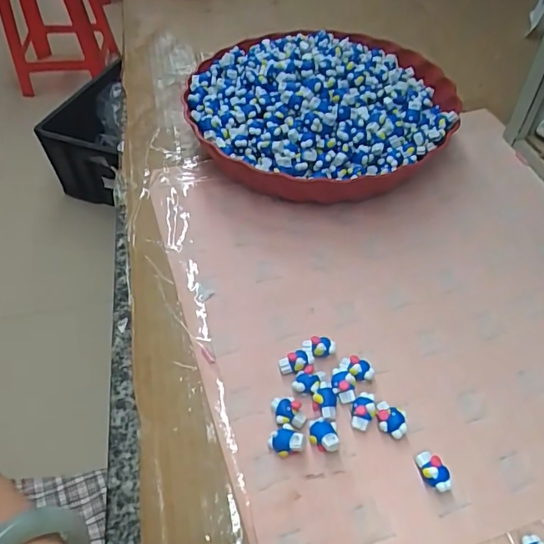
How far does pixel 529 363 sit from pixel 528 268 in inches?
3.61

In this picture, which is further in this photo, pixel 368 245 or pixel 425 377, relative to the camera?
pixel 368 245

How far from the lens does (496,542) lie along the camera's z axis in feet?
0.820

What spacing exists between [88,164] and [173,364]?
1.262 metres

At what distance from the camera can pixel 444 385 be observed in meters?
0.308

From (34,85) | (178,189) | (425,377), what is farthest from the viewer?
(34,85)

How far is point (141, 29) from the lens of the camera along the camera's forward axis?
665mm

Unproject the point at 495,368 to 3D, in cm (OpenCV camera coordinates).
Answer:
(14.6, 6.3, 31.7)

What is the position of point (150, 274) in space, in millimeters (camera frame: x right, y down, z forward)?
(-93, 2, 370)

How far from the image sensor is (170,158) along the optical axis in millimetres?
463

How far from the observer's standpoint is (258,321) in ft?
1.109

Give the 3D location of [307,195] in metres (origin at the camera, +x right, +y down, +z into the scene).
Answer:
(0.029, -0.062, 0.395)

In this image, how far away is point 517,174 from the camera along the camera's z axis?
17.91 inches

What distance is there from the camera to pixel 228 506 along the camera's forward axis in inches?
10.27

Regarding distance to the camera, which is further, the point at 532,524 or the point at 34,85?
the point at 34,85

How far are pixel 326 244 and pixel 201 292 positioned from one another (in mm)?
108

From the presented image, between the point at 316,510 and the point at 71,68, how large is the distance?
225.1cm

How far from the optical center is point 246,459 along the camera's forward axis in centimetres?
27.8

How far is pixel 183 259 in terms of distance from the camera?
0.376 meters

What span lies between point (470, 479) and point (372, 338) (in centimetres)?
10.2

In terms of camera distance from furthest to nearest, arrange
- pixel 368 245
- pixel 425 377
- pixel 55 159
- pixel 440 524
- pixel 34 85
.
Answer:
pixel 34 85, pixel 55 159, pixel 368 245, pixel 425 377, pixel 440 524

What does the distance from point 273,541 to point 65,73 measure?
2254mm

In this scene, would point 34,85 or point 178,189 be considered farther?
point 34,85
